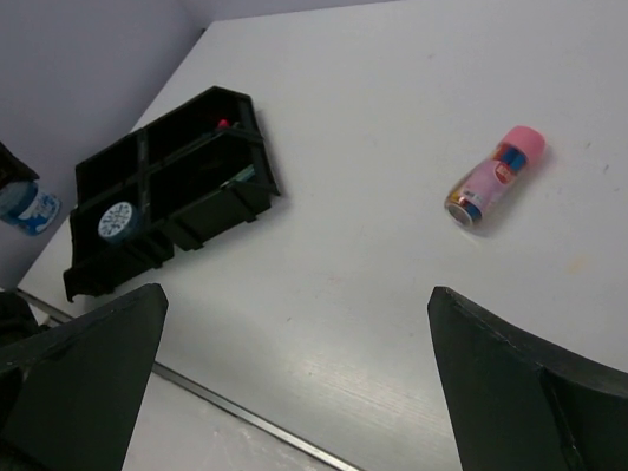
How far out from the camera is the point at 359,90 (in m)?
0.710

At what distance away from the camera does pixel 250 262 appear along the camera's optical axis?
613 mm

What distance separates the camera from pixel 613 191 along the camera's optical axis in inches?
18.30

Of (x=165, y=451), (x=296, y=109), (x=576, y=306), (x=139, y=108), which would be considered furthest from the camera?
(x=139, y=108)

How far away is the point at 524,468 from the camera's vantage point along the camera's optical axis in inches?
3.24

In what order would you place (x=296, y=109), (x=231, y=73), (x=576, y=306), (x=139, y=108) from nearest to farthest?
(x=576, y=306) → (x=296, y=109) → (x=231, y=73) → (x=139, y=108)

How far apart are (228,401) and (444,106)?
1.511ft

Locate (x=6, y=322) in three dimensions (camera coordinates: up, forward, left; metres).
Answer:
(-0.103, 0.539, 0.363)

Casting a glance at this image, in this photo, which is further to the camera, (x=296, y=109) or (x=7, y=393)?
(x=296, y=109)

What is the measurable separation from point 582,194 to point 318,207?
307 mm

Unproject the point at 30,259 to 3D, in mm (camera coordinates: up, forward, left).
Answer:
(-44, 863, 535)

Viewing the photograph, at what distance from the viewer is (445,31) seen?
70.1 cm

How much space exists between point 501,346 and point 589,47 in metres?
0.624

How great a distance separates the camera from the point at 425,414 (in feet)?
1.397

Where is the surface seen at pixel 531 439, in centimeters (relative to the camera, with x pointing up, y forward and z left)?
(-3.5, 8.0, -3.8)

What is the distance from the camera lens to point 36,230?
0.589m

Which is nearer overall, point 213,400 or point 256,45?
point 213,400

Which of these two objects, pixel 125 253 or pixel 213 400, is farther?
pixel 125 253

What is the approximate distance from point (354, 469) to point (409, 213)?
284 mm

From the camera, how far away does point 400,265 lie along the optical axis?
20.49 inches

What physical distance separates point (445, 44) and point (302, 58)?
0.255m

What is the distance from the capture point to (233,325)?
571mm

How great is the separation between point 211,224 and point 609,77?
0.527 metres
